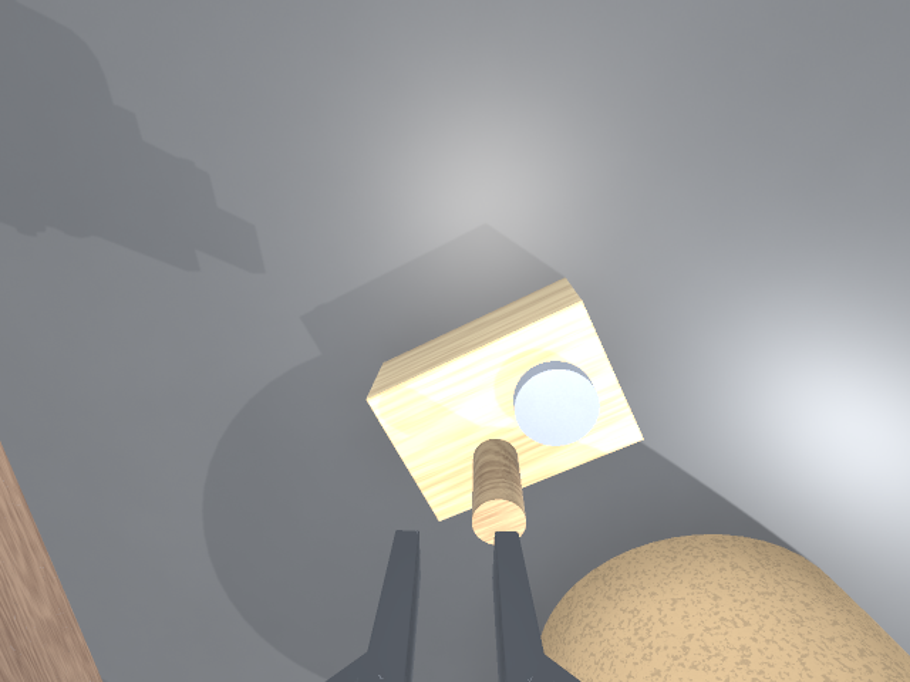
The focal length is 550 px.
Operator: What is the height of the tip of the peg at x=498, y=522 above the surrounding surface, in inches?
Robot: About 1.3 inches.
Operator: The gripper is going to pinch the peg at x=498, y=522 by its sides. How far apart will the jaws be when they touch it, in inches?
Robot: About 0.6 inches.
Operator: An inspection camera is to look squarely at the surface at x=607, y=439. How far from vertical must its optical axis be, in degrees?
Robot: About 0°.
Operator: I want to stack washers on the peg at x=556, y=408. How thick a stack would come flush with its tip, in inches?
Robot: About 0.3 inches.
